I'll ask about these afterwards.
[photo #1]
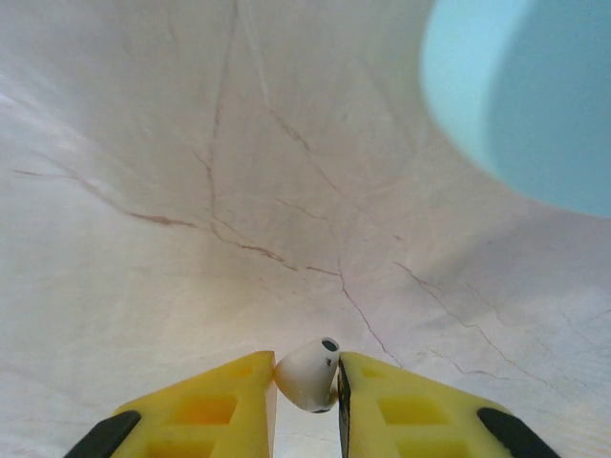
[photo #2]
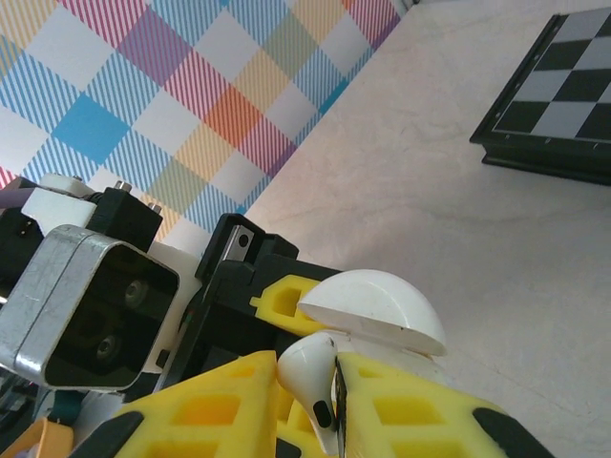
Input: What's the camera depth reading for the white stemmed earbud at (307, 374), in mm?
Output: 83
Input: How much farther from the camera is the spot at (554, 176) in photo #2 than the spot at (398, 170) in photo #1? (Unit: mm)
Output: 296
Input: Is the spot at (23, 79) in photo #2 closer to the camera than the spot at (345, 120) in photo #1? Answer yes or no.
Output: No.
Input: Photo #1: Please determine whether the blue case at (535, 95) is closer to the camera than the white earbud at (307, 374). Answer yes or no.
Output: Yes.
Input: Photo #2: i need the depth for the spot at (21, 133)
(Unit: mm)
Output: 589
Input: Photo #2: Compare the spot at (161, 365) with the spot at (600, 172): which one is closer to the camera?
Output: spot at (161, 365)
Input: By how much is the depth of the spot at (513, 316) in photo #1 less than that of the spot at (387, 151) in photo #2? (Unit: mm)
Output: 432
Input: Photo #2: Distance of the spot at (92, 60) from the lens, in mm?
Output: 591
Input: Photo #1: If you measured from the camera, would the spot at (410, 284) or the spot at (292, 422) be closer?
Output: spot at (410, 284)
